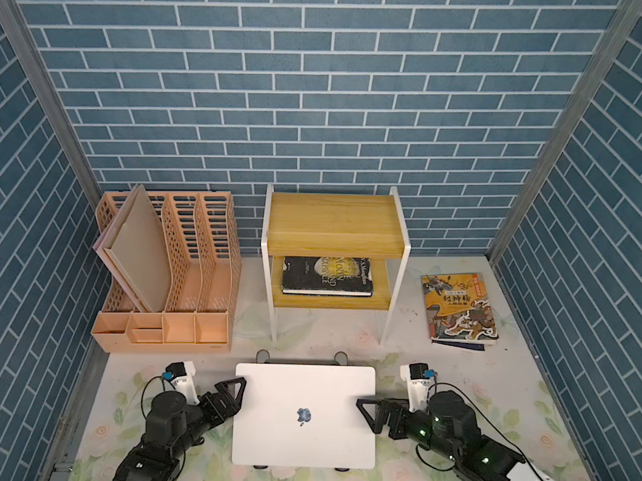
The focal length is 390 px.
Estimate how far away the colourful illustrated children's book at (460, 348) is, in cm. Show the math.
Edges: (434, 344), (485, 351)
True span ≈ 13.2 cm
Apparent span = √((485 - 434)² + (351 - 344)²) = 51 px
Distance from the camera = focal length · true span / apparent span = 390 · 13.2 / 51 = 100.9 cm
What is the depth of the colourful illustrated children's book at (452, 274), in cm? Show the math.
Edges: (421, 275), (482, 272)
True span ≈ 17.4 cm
Apparent span = √((482 - 421)² + (275 - 272)²) = 61 px
Distance from the camera = focal length · true span / apparent span = 390 · 17.4 / 61 = 111.2 cm
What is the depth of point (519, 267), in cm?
115.4
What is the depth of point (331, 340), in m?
1.039
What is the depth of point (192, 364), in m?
0.776
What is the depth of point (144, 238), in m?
0.992
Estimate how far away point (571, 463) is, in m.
0.841
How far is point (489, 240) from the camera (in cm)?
124.1
